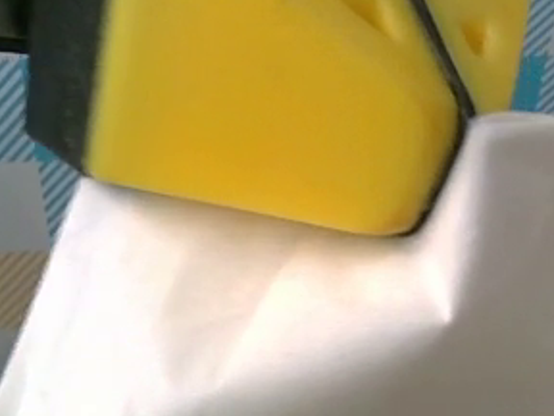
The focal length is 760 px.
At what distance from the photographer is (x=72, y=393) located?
0.258 feet

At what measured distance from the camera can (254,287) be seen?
0.082 meters

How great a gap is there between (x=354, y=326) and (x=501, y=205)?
1.9 cm

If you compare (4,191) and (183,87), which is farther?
(4,191)

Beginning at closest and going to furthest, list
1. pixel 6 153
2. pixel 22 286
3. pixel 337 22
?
1. pixel 337 22
2. pixel 6 153
3. pixel 22 286

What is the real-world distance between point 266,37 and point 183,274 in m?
0.027

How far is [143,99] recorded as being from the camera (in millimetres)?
79

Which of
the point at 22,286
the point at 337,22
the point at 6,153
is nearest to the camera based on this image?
the point at 337,22

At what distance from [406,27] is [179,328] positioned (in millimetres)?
38

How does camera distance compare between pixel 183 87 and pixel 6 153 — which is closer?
pixel 183 87

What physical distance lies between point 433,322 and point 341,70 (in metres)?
0.027

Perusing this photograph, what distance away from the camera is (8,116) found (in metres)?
0.618

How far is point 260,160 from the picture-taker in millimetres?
77

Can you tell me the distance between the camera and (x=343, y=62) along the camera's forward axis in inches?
2.77

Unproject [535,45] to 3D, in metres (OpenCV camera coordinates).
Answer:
(0.221, -0.138, 0.644)

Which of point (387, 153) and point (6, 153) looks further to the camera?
point (6, 153)

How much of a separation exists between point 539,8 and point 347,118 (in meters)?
0.614

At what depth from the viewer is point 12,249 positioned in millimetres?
680

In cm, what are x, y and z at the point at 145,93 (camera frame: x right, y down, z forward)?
(-1.3, -1.1, 7.8)

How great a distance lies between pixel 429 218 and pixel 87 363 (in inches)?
1.53

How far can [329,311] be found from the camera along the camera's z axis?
0.078m

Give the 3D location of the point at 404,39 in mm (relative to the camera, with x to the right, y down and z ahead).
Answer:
(12, -16, 73)

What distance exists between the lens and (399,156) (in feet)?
0.237
